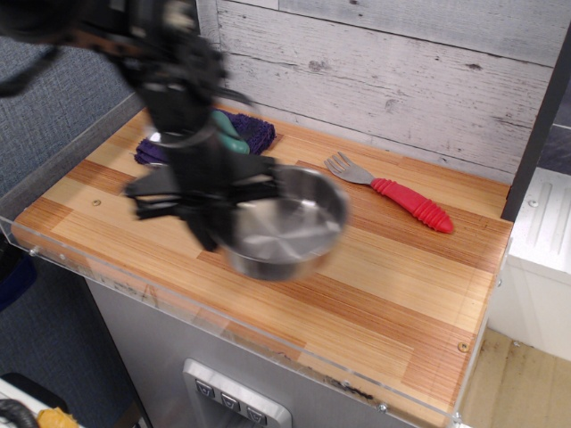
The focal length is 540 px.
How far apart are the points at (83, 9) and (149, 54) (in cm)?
5.4
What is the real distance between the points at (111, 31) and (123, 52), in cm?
3.3
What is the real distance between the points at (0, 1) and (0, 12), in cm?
0.3
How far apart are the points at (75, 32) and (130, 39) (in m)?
0.023
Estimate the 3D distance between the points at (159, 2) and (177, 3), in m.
0.018
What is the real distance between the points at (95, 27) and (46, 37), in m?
0.027
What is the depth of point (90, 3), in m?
0.211
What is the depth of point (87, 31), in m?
0.214
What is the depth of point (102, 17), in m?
0.219
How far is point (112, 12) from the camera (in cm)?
22.6
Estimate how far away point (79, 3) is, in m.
0.190
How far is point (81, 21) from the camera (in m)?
0.209
